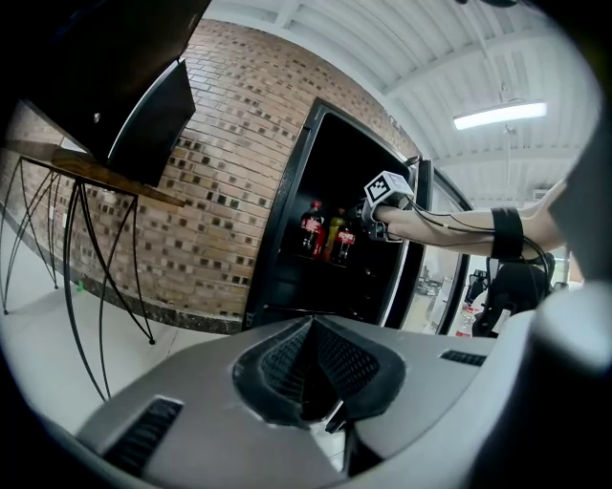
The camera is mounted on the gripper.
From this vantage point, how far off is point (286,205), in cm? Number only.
25.7

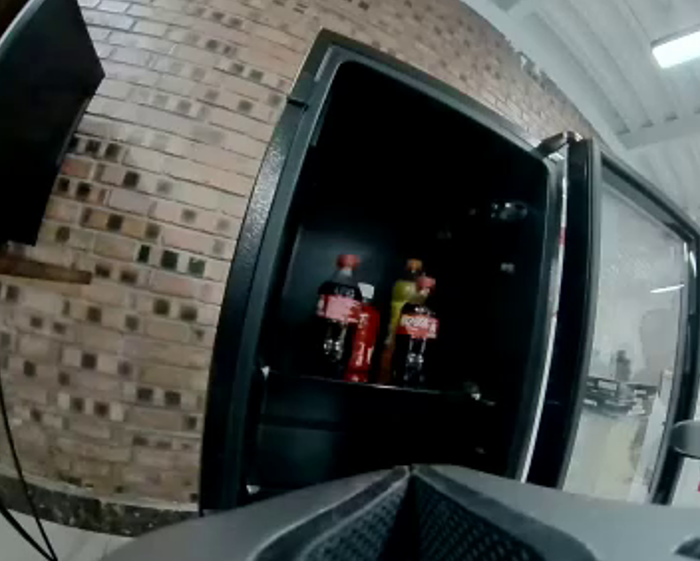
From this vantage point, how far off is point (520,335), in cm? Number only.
35.4

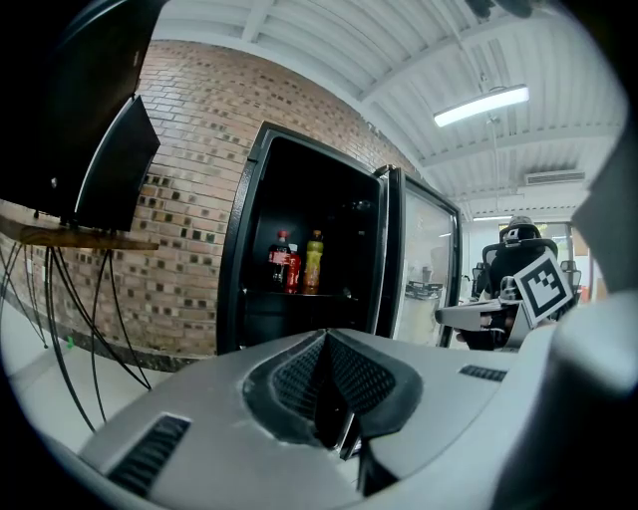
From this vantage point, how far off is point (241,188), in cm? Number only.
25.0

